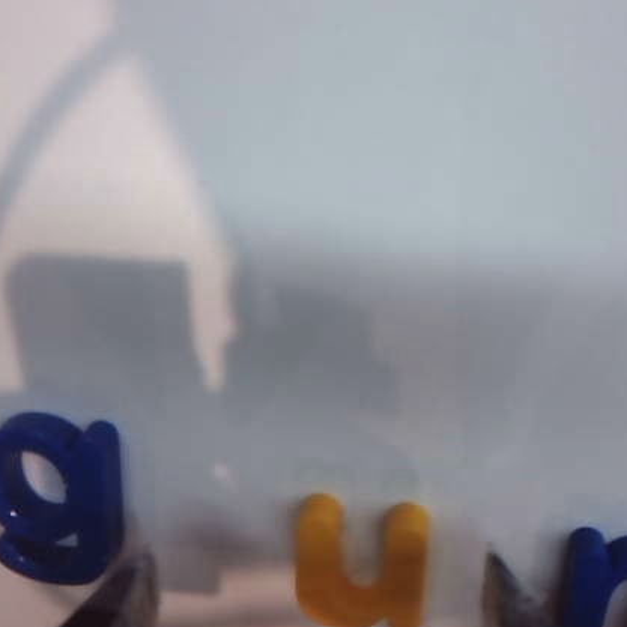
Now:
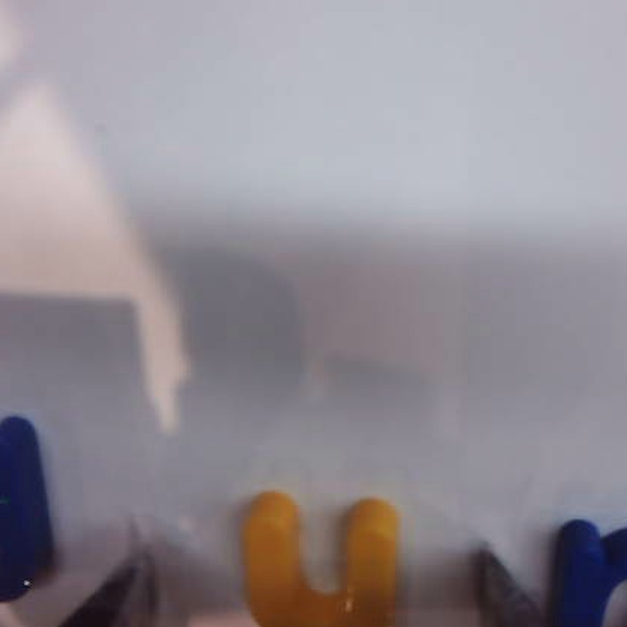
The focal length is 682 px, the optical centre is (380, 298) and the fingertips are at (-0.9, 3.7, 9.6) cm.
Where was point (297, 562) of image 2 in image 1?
[340, 557]
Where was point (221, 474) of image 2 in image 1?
[274, 472]
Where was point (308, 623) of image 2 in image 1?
[348, 612]
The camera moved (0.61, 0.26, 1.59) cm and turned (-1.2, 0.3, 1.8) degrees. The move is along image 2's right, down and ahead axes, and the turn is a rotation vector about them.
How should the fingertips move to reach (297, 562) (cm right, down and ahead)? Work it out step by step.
Same point in image 1: (340, 557)
Lens distortion: small
Without the rotation = (340, 557) rotated by (1.2, -0.3, -1.8) degrees = (345, 542)
Parallax in x = 345 - 297 = 48 px
Pixels from centre = 345 - 380 = -35 px
Depth = (focal length * move right - pixels from centre * move ahead) / parallax = (682 * 0.61 - (-35) * 1.59) / 48 = (416.02 - (-55.65)) / 48 = 471.67 / 48 = 9.8 cm
Right of the camera = (x - centre x) * depth / focal length = (297 - 380) * 9.8 / 682 = -1.2 cm
Down from the camera = (y - centre y) * depth / focal length = (562 - 298) * 9.8 / 682 = 3.8 cm
From the fingertips = (right, down, depth) - fingertips = (-1.2, 3.8, 9.8) - (-0.9, 3.7, 9.6) = (-0.3, 0.1, 0.2) cm
Would closing now pinch that exact spot? yes
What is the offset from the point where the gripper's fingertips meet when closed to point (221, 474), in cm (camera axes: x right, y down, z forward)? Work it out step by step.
Same point in image 1: (274, 472)
Lens distortion: small
Without the rotation = (274, 472) rotated by (1.2, -0.3, -1.8) degrees = (276, 460)
Parallax in x = 276 - 221 = 55 px
Pixels from centre = 276 - 380 = -104 px
Depth = (focal length * move right - pixels from centre * move ahead) / parallax = (682 * 0.61 - (-104) * 1.59) / 55 = (416.02 - (-165.36)) / 55 = 581.38 / 55 = 10.6 cm
Right of the camera = (x - centre x) * depth / focal length = (221 - 380) * 10.6 / 682 = -2.5 cm
Down from the camera = (y - centre y) * depth / focal length = (474 - 298) * 10.6 / 682 = 2.7 cm
From the fingertips = (right, down, depth) - fingertips = (-2.5, 2.7, 10.6) - (-0.9, 3.7, 9.6) = (-1.6, -1.0, 1.0) cm
Would closing now pinch that exact spot? maybe
